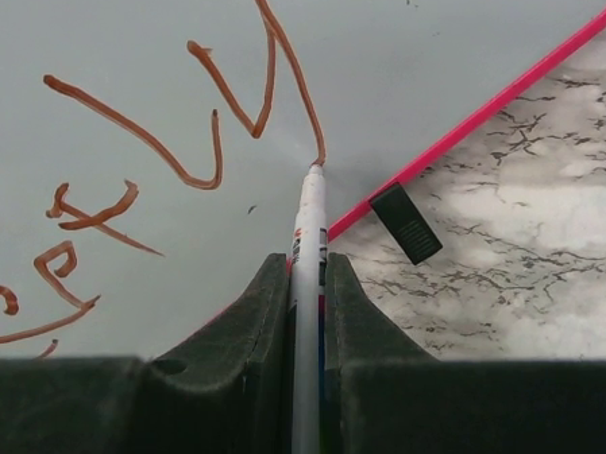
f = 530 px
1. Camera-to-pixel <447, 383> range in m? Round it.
0.03
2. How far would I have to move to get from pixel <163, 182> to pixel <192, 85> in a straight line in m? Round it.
0.04
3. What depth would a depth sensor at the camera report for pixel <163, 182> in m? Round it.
0.17
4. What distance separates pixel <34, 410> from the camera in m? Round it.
0.03
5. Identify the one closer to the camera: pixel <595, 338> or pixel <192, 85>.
pixel <192, 85>
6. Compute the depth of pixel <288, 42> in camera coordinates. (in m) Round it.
0.15
